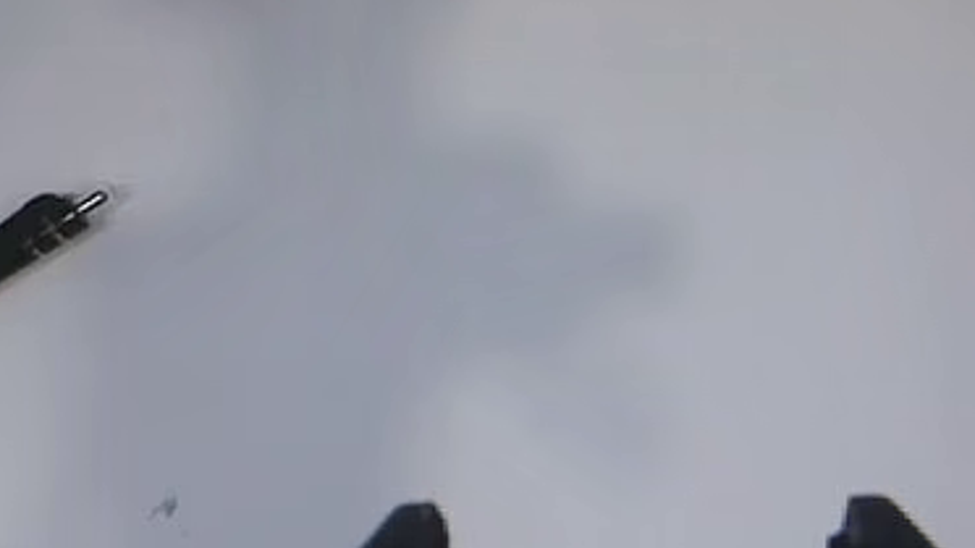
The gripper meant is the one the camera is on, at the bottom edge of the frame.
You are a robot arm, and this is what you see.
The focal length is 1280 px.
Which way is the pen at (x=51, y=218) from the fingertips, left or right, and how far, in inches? The lateral move that lines the hand up with the pen at (x=51, y=218) is 6.7 in to the left.
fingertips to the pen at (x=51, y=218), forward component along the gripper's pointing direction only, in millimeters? Measured along the approach axis, the fingertips are short of the pen at (x=51, y=218) by 263 mm.
